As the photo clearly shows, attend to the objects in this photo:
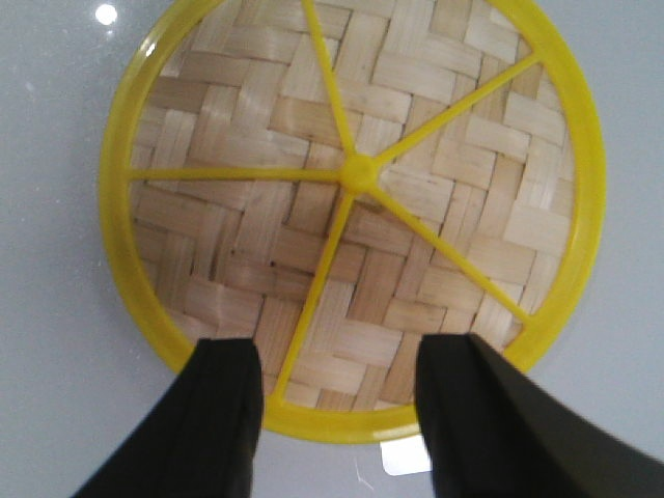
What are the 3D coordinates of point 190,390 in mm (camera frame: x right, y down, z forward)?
(-25, 28, 92)

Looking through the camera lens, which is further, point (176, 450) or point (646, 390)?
point (646, 390)

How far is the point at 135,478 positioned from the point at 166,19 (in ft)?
0.65

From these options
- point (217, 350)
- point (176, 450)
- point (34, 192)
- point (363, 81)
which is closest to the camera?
point (176, 450)

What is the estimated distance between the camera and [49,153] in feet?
0.78

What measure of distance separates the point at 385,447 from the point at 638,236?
15.6cm

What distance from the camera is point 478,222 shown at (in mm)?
209

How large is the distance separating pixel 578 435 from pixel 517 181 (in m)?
0.15

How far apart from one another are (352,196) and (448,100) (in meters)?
0.06

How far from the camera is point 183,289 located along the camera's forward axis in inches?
8.33

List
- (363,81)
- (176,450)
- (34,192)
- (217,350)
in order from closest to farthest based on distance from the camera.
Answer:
1. (176,450)
2. (217,350)
3. (363,81)
4. (34,192)

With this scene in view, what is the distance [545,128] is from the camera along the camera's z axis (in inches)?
8.61

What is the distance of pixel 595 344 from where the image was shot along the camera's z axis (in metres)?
0.24

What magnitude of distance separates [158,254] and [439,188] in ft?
0.39

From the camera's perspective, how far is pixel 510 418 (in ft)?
0.27

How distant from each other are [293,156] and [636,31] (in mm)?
181

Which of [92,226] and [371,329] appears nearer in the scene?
[371,329]

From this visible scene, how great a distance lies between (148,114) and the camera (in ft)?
0.71

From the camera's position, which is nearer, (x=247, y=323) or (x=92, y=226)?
(x=247, y=323)

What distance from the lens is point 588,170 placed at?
0.22 meters

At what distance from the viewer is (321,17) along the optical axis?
0.21 m

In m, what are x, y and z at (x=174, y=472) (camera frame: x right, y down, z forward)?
(-0.022, 0.033, 0.073)

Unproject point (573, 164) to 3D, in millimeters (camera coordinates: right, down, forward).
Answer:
(105, -31, 221)
